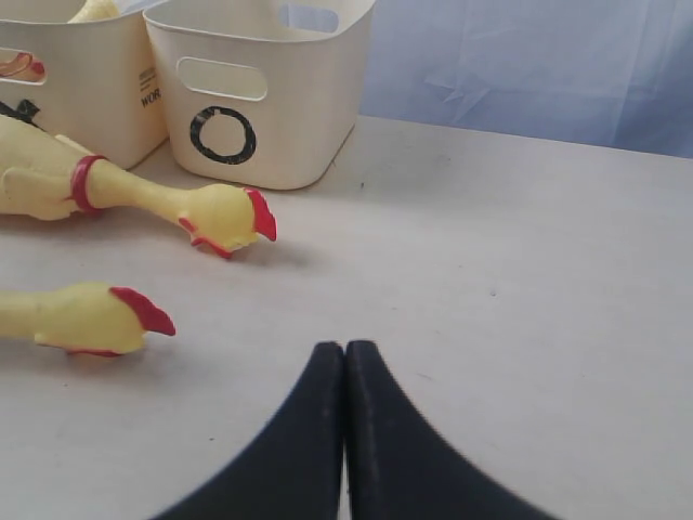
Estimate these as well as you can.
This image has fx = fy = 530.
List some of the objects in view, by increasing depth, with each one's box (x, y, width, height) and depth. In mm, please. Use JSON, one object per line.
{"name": "yellow rubber chicken", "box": [0, 283, 175, 75], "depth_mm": 299}
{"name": "yellow rubber chicken", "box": [0, 115, 276, 143], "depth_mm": 413}
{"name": "beige plastic bin", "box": [144, 0, 231, 190], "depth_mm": 461}
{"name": "beige plastic bin", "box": [0, 0, 168, 168], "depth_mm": 462}

